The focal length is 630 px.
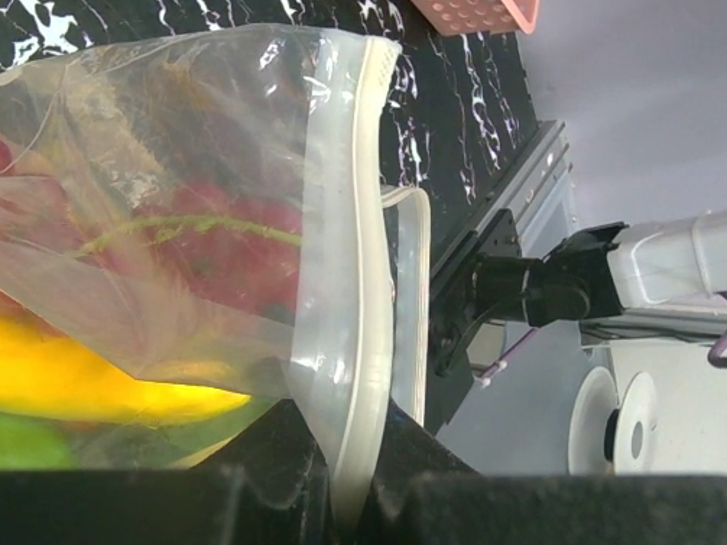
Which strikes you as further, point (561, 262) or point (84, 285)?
point (561, 262)

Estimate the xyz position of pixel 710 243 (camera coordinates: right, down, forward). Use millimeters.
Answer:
(255, -21, 463)

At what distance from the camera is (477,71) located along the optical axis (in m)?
0.62

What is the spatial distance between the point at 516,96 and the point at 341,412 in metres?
0.67

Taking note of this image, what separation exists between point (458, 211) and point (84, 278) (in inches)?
18.10

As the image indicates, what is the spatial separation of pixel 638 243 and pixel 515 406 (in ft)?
0.97

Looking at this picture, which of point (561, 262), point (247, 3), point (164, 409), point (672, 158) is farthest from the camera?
point (672, 158)

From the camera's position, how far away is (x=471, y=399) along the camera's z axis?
639 mm

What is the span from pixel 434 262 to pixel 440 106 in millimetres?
140

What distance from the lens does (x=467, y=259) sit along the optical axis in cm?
60.4

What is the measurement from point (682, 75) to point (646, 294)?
310 millimetres

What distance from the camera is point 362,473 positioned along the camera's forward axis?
8.4cm

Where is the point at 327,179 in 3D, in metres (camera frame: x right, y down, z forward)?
(-0.006, -0.015, 0.104)

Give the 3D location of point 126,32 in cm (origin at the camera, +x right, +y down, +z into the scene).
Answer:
(-12.0, -12.2, 31.5)

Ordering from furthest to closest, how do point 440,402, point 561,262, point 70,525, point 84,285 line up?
1. point 440,402
2. point 561,262
3. point 84,285
4. point 70,525

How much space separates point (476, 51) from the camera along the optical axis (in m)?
0.61

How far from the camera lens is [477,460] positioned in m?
0.66

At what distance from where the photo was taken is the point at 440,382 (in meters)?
0.58

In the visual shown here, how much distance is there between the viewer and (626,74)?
708 millimetres

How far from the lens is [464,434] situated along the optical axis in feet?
2.07

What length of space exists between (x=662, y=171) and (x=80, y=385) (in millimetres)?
732

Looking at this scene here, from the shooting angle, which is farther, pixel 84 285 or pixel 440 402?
pixel 440 402

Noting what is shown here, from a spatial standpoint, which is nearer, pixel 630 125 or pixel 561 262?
pixel 561 262
